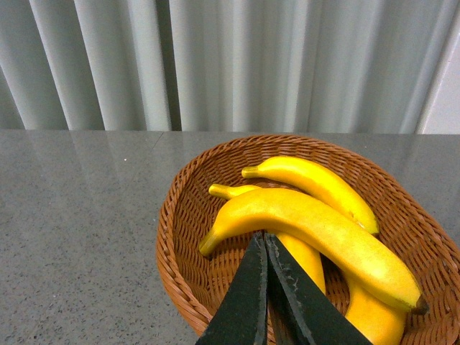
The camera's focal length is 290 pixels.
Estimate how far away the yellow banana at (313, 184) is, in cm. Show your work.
True size ≈ 15.5 cm
Edges: (263, 162), (372, 210)
Size in the image = sqrt((372 - 263)^2 + (210 - 162)^2) = 119 px
Depth = focal length * true size / size in the image = 290 * 15.5 / 119 = 37.8 cm
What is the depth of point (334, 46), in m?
0.575
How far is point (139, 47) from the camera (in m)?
0.563
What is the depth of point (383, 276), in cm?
19.9
